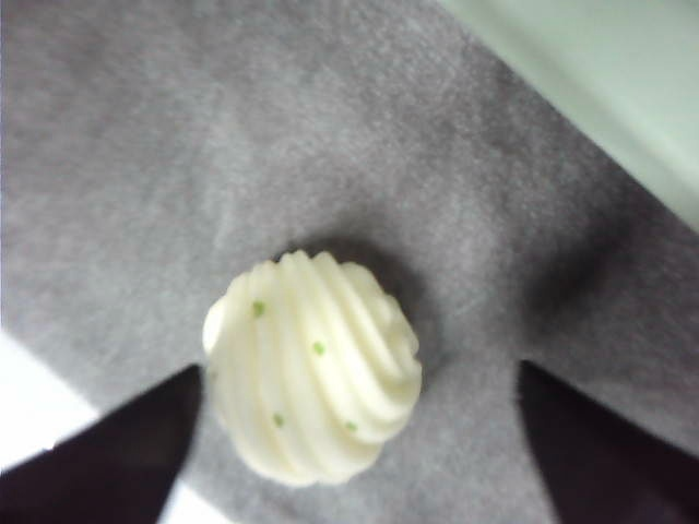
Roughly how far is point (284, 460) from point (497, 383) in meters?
0.062

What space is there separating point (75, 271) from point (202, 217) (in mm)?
44

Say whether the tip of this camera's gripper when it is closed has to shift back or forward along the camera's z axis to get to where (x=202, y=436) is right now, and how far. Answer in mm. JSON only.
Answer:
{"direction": "forward", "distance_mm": 28}

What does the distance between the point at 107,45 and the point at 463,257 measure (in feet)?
0.358

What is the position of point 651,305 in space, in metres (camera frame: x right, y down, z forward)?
(0.074, 0.011, 0.125)

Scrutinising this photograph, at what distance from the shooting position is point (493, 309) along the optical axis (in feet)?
0.427

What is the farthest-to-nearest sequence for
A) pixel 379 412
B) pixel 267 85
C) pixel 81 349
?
1. pixel 81 349
2. pixel 267 85
3. pixel 379 412

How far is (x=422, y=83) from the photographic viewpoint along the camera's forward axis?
12.2 cm

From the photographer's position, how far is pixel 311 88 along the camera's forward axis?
0.412 ft

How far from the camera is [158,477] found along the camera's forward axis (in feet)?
0.334

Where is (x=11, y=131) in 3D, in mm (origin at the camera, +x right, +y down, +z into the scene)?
(-98, -37, 140)

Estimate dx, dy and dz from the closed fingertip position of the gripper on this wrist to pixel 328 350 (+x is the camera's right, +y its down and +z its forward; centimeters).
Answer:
(-0.7, -1.0, -1.8)

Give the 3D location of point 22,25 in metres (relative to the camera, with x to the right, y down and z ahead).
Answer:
(-0.091, -0.064, 0.133)

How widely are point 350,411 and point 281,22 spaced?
0.312ft

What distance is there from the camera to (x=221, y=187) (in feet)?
0.440

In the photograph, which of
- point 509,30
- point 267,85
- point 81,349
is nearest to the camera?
point 509,30

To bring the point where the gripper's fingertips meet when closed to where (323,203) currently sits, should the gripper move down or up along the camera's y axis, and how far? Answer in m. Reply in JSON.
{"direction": "up", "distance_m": 0.045}

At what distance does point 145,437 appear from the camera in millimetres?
96

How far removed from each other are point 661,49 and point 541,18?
0.016 m

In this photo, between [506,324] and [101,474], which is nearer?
[101,474]

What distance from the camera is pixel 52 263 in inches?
5.77

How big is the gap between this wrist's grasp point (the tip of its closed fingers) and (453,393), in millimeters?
30

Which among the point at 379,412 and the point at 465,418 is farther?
the point at 465,418

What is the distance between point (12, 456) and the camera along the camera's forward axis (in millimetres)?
164

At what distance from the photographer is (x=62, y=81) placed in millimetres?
134

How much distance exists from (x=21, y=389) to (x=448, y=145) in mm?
152

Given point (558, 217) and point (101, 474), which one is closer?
point (101, 474)
